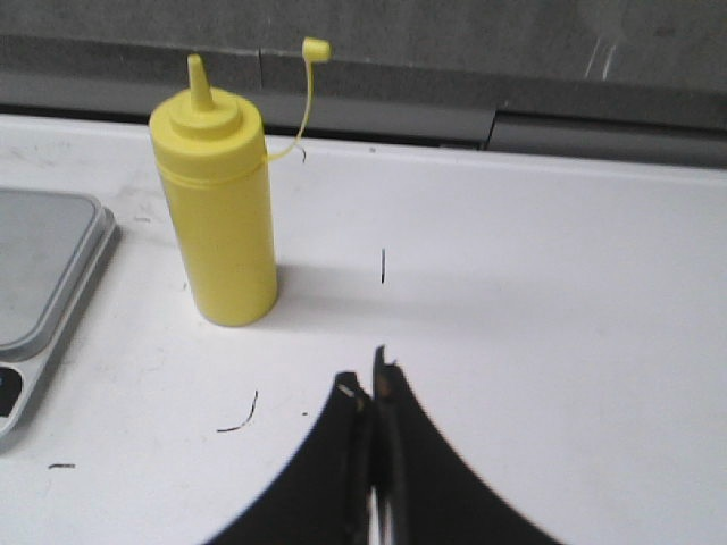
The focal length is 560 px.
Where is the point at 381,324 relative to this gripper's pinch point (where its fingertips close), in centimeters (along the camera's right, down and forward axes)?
(1.3, 1.8, 31.2)

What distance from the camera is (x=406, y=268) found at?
0.468 metres

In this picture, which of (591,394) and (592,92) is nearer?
(591,394)

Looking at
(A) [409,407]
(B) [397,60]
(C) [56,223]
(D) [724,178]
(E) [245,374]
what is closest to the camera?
(A) [409,407]

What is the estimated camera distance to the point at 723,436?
1.263ft

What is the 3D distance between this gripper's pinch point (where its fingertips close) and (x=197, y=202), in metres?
0.233

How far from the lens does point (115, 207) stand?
0.489 meters

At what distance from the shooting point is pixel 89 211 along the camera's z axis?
0.431 metres

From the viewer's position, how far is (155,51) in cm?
49.7

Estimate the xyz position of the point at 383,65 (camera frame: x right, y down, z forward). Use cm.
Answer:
(2.1, -17.4, 50.3)

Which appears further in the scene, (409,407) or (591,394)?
(591,394)

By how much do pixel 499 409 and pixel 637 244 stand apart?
0.740 ft

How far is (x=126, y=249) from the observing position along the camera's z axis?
457mm

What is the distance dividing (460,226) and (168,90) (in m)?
0.306

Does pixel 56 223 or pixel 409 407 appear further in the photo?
pixel 56 223

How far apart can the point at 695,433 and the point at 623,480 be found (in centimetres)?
7.1

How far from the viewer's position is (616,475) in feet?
1.187

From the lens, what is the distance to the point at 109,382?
37.9cm

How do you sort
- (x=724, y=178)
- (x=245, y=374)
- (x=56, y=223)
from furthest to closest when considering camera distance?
1. (x=724, y=178)
2. (x=56, y=223)
3. (x=245, y=374)

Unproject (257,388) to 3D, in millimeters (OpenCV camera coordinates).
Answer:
(-71, 89, 385)

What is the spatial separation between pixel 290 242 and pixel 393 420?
0.396 m

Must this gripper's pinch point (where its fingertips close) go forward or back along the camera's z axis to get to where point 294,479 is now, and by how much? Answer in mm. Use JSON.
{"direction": "back", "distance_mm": 42}

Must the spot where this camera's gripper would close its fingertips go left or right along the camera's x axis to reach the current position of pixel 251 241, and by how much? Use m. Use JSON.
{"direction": "left", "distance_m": 0.072}

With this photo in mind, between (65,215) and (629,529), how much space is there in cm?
44.1

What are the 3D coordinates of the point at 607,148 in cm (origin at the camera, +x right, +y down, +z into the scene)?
(25.4, -11.5, 58.0)

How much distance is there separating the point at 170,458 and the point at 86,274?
152 millimetres

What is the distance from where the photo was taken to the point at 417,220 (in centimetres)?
50.6
